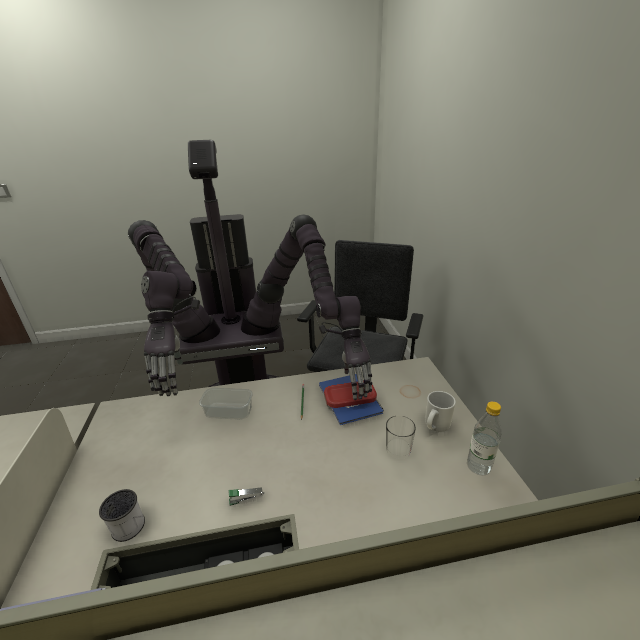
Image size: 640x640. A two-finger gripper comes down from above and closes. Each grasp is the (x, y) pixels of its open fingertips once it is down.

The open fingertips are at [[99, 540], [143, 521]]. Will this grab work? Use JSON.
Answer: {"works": false, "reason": "slips"}

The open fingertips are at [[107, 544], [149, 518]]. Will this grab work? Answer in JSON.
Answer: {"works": false, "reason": "misses"}

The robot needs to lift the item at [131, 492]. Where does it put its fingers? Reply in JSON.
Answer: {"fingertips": [[100, 525], [141, 500]]}

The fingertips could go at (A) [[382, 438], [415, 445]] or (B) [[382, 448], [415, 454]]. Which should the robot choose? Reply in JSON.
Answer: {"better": "A", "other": "misses"}

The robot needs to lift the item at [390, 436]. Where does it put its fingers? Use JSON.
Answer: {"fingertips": [[383, 440], [415, 445]]}

